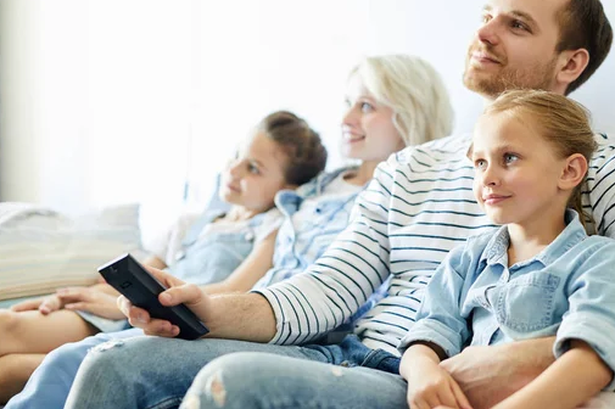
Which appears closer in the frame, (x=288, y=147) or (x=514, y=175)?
(x=514, y=175)

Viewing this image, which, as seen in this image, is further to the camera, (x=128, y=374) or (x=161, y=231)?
(x=161, y=231)

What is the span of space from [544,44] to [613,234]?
1.34 feet

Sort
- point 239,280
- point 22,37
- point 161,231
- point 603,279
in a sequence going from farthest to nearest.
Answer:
point 22,37 → point 161,231 → point 239,280 → point 603,279

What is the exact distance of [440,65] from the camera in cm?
201

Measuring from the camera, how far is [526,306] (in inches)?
40.5

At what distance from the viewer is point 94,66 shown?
2.89 meters

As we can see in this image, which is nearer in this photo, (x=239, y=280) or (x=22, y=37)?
(x=239, y=280)

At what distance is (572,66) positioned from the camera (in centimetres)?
141

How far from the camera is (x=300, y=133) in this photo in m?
2.12

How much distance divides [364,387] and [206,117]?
186 centimetres

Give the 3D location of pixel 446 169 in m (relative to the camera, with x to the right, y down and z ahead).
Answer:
(0.26, -0.07, 1.43)

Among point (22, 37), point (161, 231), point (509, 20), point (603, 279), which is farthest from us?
point (22, 37)

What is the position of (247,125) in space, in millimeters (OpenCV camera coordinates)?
(-201, -264, 2559)

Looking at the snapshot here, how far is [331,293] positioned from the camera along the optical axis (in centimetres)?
132

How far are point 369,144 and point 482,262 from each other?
0.77 m

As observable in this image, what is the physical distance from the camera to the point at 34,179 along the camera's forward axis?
2908 mm

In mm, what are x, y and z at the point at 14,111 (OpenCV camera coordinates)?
(-1109, -352, 2894)

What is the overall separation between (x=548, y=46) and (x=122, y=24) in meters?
1.89

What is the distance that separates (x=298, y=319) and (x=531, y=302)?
1.30ft

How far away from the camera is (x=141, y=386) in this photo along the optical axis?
3.39 ft

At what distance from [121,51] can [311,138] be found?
1081 millimetres

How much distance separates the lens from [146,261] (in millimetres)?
2136
